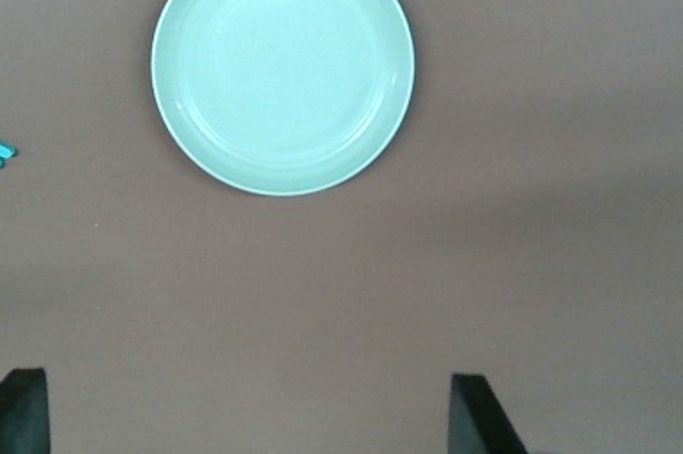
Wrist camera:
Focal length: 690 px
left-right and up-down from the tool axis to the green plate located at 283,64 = right: 0.1 in, up: 3.0 in
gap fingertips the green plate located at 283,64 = 15.4 in
